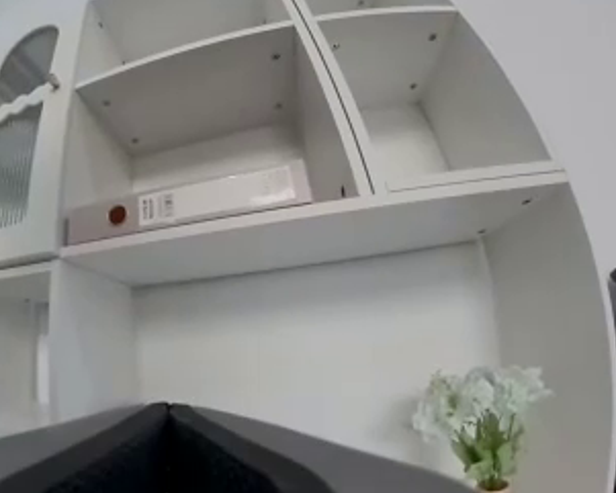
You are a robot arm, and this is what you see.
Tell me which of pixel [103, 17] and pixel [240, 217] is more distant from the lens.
The farther one is pixel [103, 17].
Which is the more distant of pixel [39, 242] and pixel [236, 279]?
Probably pixel [236, 279].
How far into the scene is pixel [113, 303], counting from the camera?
It's roughly 45.5 centimetres from the lens.
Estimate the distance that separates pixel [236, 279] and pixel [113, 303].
roughly 23.6 centimetres
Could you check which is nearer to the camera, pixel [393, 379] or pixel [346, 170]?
Pixel [346, 170].
